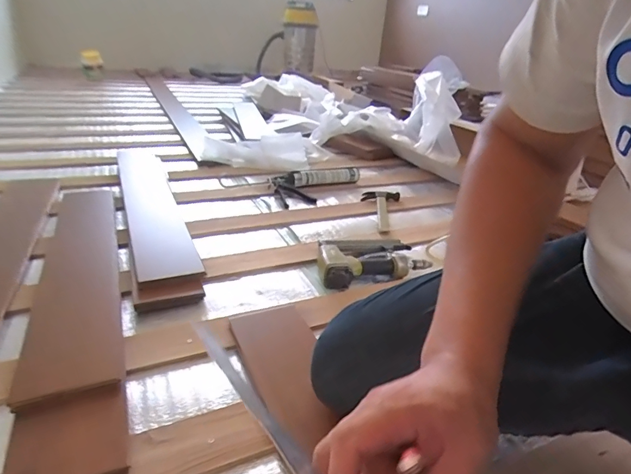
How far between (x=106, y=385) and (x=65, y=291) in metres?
0.395

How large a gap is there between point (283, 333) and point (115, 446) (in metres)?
0.304

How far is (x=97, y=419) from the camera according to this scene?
1.732 ft

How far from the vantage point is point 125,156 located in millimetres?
1612

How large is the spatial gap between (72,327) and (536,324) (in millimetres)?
772

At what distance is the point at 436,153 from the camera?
5.688 ft

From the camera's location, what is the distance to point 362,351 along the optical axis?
48.0cm

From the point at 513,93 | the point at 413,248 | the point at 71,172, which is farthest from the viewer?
the point at 71,172

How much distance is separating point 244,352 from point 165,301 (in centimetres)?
19.0

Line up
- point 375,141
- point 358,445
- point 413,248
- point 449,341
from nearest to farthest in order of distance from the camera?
point 358,445, point 449,341, point 413,248, point 375,141

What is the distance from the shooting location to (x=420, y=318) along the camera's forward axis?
1.526ft

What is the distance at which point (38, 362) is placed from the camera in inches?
24.50

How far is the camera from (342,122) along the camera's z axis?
2042mm

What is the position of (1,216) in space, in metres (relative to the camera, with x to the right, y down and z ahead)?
(-0.857, -0.056, 1.120)

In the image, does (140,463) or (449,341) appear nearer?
(449,341)

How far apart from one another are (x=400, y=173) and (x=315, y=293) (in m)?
0.953

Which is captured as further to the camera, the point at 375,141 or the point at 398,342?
the point at 375,141

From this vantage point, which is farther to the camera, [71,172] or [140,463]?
[71,172]

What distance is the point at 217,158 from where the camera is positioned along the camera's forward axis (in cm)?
160.0

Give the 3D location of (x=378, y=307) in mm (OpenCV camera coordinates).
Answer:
(78, 87, 508)

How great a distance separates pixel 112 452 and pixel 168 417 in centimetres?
8.1

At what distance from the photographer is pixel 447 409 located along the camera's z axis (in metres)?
0.256

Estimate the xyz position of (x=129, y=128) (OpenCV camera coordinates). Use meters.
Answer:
(-0.946, -0.550, 2.090)
